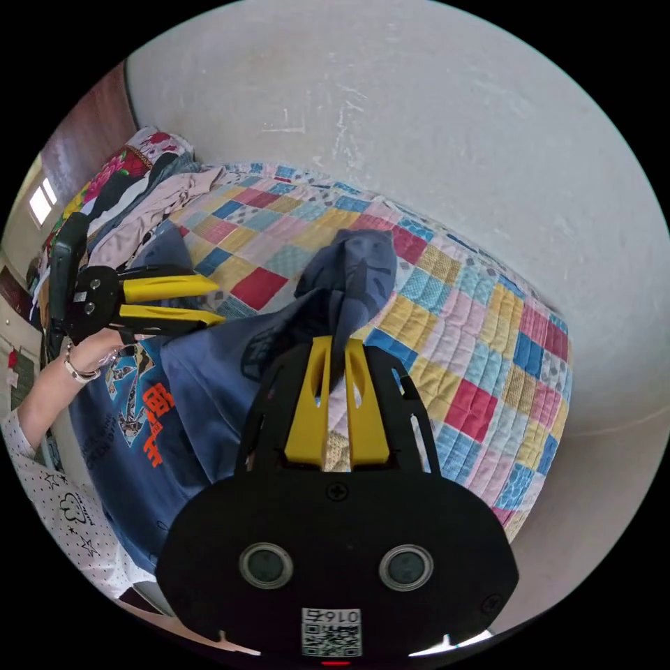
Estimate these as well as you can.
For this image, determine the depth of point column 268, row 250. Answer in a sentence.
Point column 268, row 250 appears at a camera distance of 29.7cm.
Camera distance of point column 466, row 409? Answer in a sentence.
The range from the camera to point column 466, row 409 is 19.9cm.
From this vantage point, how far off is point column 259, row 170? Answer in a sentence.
Point column 259, row 170 is at a depth of 41.8cm.
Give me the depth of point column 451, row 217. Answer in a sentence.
The distance from the camera to point column 451, row 217 is 29.1cm.
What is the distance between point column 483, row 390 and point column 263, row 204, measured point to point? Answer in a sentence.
The 3D distance between point column 483, row 390 and point column 263, row 204 comes to 53.0cm.
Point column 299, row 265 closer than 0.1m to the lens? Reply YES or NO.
NO.
